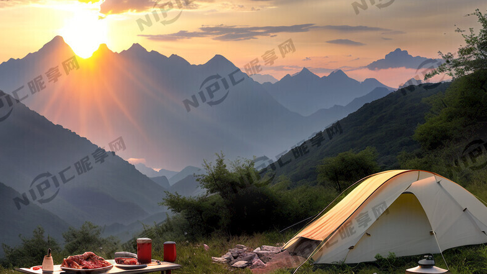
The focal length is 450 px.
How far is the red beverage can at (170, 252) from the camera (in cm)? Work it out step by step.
Edges: (170, 241), (169, 262)
Actual span ≈ 22.6 cm
Span in pixels = √((170 - 169)² + (262 - 241)²) = 21 px
Depth = focal length · actual span / span in pixels = 450 · 22.6 / 21 = 484.3 cm
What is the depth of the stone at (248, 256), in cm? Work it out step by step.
Edges: (237, 258), (258, 257)
Actual span ≈ 42.5 cm
Span in pixels = √((258 - 237)² + (258 - 257)²) = 21 px
Depth = focal length · actual span / span in pixels = 450 · 42.5 / 21 = 910.7 cm
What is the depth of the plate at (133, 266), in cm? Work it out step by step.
Edges: (115, 265), (146, 266)
Actual span ≈ 30.7 cm
Span in pixels = √((146 - 115)² + (266 - 265)²) = 31 px
Depth = focal length · actual span / span in pixels = 450 · 30.7 / 31 = 445.6 cm
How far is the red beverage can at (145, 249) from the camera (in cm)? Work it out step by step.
Edges: (144, 237), (144, 264)
Actual span ≈ 27.2 cm
Span in pixels = 264 - 237 = 27 px
Depth = focal length · actual span / span in pixels = 450 · 27.2 / 27 = 453.3 cm
